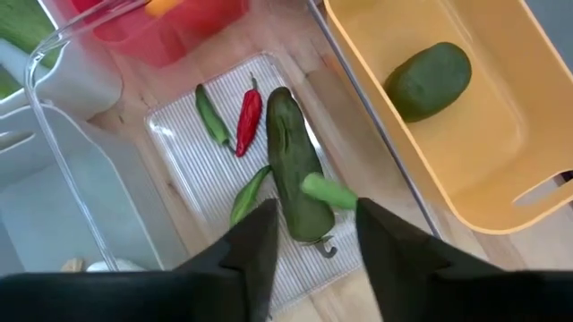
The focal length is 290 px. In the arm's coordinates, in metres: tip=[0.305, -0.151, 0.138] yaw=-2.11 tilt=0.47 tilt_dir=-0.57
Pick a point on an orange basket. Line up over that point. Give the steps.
Orange basket: pixel (501, 170)
Going straight down, the gripper lands at: (302, 203)
Offset right in the picture ≈ 0.167 m
Offset up in the picture ≈ 0.027 m
Picture right, in the arm's axes = (cos(yaw), sin(yaw)) = (cos(-2.11), sin(-2.11)) = (-0.513, -0.858)
Picture up, in the arm's axes = (-sin(yaw), cos(yaw)) = (0.858, -0.513)
Move = offset right × picture right + offset up × picture up = 0.167 × (-0.513, -0.858) + 0.027 × (0.858, -0.513) = (-0.063, -0.157) m
Goal = tip + move = (0.305, -0.151) + (-0.063, -0.157) = (0.242, -0.308) m
Distance to move = √((-0.063)² + (-0.157)²) = 0.169 m
Lined up before the move (within 0.02 m)? 0.169 ≥ 0.02, so no
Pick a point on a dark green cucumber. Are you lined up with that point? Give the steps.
Dark green cucumber: pixel (291, 165)
Going straight down, the gripper lands at: (302, 203)
Offset right in the picture ≈ -0.008 m
Offset up in the picture ≈ 0.028 m
Picture right, in the arm's axes = (cos(yaw), sin(yaw)) = (cos(-2.11), sin(-2.11)) = (-0.513, -0.858)
Picture up, in the arm's axes = (-sin(yaw), cos(yaw)) = (0.858, -0.513)
Move = offset right × picture right + offset up × picture up = -0.008 × (-0.513, -0.858) + 0.028 × (0.858, -0.513) = (0.028, -0.007) m
Goal = tip + move = (0.305, -0.151) + (0.028, -0.007) = (0.333, -0.158) m
Distance to move = √(0.028² + (-0.007)²) = 0.029 m
Lined up (within 0.02 m)? 0.029 ≥ 0.02, so no
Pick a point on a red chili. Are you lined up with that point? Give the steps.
Red chili: pixel (248, 118)
Going straight down, the gripper lands at: (302, 203)
Offset right in the picture ≈ -0.044 m
Offset up in the picture ≈ 0.069 m
Picture right, in the arm's axes = (cos(yaw), sin(yaw)) = (cos(-2.11), sin(-2.11)) = (-0.513, -0.858)
Picture up, in the arm's axes = (-sin(yaw), cos(yaw)) = (0.858, -0.513)
Move = offset right × picture right + offset up × picture up = -0.044 × (-0.513, -0.858) + 0.069 × (0.858, -0.513) = (0.082, 0.002) m
Goal = tip + move = (0.305, -0.151) + (0.082, 0.002) = (0.387, -0.149) m
Distance to move = √(0.082² + 0.002²) = 0.082 m
Lined up (within 0.02 m)? 0.082 ≥ 0.02, so no
